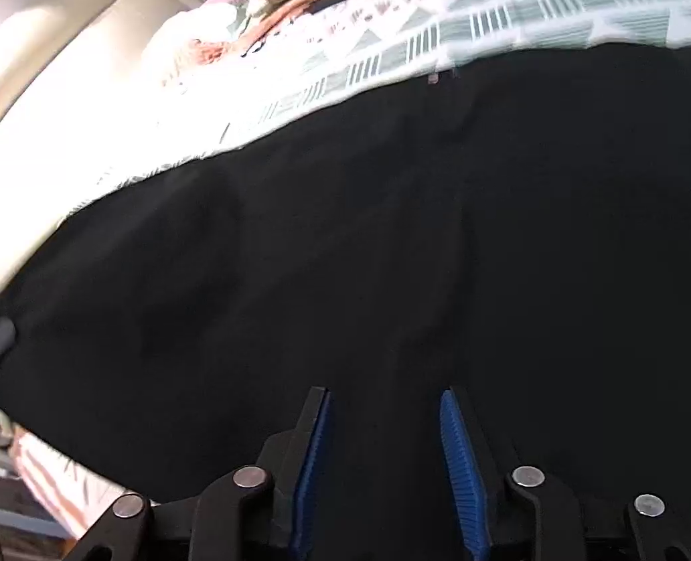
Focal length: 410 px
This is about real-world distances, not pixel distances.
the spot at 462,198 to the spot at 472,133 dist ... 0.059 m
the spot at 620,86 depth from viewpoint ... 0.205 m
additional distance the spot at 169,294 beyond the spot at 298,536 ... 0.281 m
